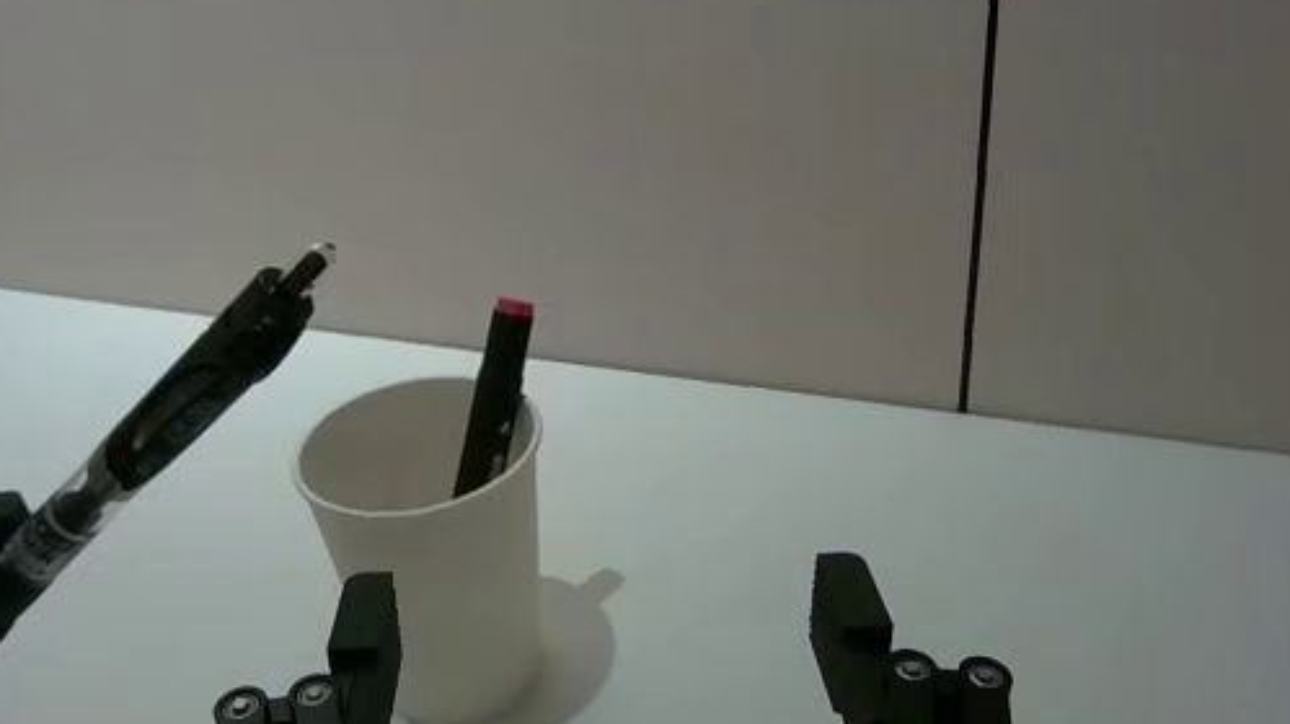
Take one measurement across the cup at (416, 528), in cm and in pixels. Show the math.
Physical size: about 12.8 cm
Endpoints: (416, 381), (416, 722)
Size in the image = 722 - 381 = 341 px
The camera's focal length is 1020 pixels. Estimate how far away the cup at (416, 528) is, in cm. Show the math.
Depth = focal length * physical size / size in the image = 1020 * 12.8 / 341 = 38.3 cm
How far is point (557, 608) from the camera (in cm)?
44.2
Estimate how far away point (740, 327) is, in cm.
57.1
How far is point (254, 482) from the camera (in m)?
0.55
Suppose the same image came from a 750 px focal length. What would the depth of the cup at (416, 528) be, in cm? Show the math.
Depth = focal length * physical size / size in the image = 750 * 12.8 / 341 = 28.2 cm
